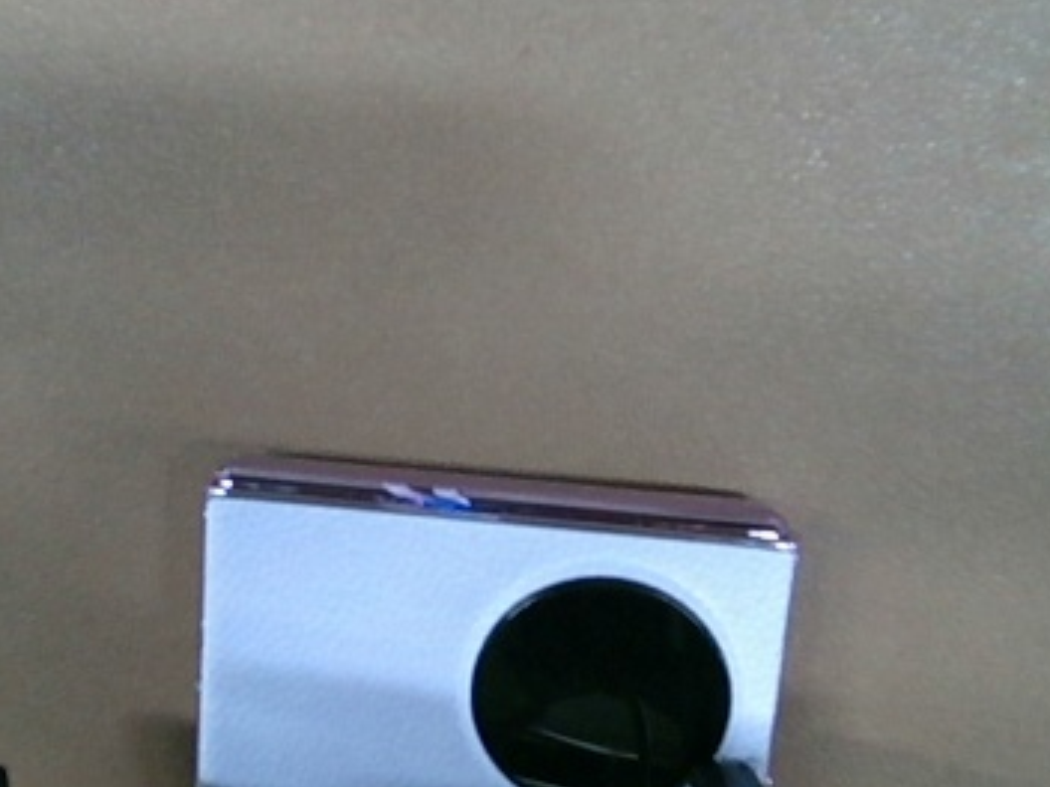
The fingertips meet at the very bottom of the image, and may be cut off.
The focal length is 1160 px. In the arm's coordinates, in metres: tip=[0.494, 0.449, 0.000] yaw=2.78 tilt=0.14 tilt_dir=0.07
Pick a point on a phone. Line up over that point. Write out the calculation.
Phone: pixel (493, 767)
Where the gripper would land: (354, 785)
Error right in the image ≈ 0.021 m
Error up in the image ≈ 0.012 m
Image right, in the arm's axes = (cos(yaw), sin(yaw)) = (cos(2.78), sin(2.78)) = (-0.935, 0.354)
Image up, in the arm's axes = (-sin(yaw), cos(yaw)) = (-0.354, -0.935)
Move = error right × image right + error up × image up = 0.021 × (-0.935, 0.354) + 0.012 × (-0.354, -0.935) = (-0.024, -0.004) m
New position = tip + move = (0.494, 0.449) + (-0.024, -0.004) = (0.470, 0.445) m
Length of the move = √((-0.024)² + (-0.004)²) = 0.024 m
Lined up to begin with (within 0.02 m)? 0.024 ≥ 0.02, so no
